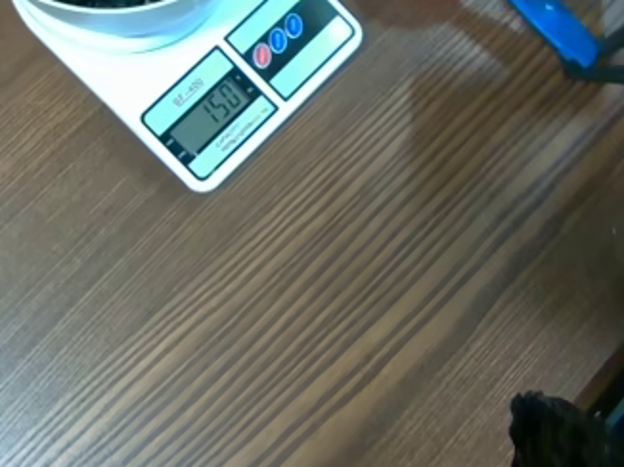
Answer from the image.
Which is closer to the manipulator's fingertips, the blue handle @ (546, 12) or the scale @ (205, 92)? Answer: The scale
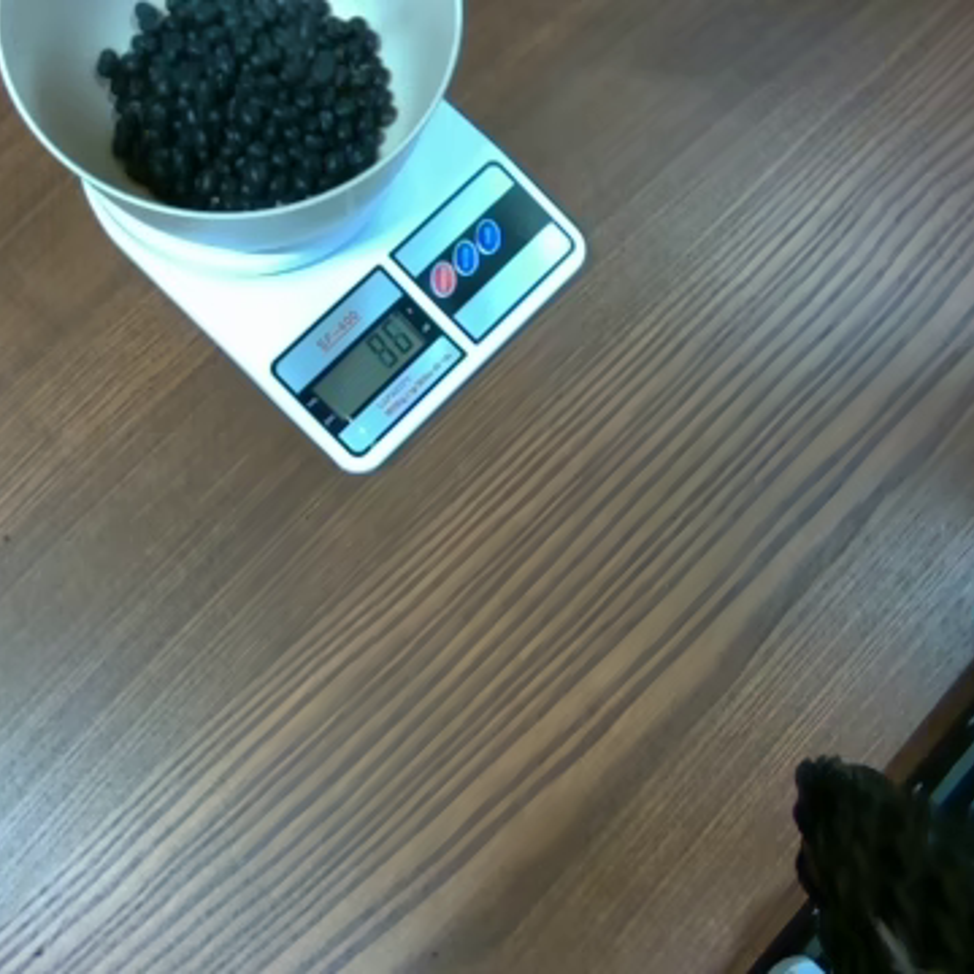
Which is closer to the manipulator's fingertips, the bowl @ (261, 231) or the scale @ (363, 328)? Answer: The bowl
